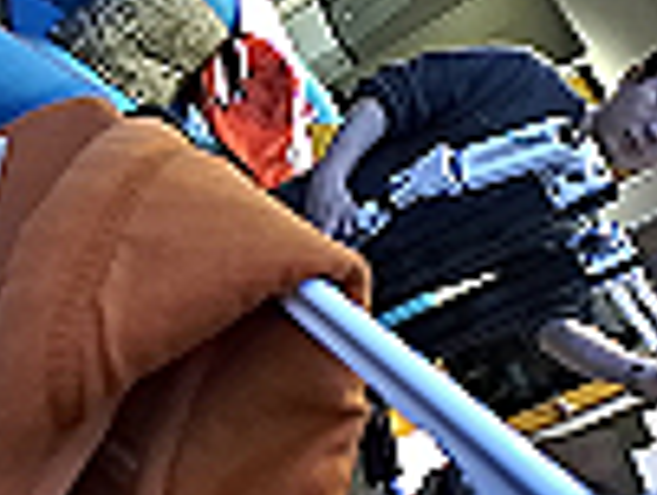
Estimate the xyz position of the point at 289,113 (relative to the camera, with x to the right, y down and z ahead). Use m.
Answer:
(-0.110, -0.394, 1.749)

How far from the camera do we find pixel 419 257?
983 mm

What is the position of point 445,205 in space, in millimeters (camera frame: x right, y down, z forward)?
(197, -71, 963)

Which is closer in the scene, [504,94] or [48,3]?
[504,94]

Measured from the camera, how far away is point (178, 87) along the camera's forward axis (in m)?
1.624

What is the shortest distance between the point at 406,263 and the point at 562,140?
0.337 meters

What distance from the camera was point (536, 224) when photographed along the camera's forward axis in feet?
3.076

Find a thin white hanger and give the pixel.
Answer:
[432, 413]

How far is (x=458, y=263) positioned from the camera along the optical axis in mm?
977

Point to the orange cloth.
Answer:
(107,348)

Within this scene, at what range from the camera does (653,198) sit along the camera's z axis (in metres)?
3.503

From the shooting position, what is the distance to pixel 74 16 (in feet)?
4.643

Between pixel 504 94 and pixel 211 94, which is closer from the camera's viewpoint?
pixel 504 94

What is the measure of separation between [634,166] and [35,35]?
1.323m

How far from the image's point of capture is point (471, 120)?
3.100 feet

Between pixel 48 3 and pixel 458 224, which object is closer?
pixel 458 224

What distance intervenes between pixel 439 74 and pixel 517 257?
0.343 meters

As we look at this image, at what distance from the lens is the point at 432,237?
97.1cm

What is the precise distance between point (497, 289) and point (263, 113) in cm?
100.1
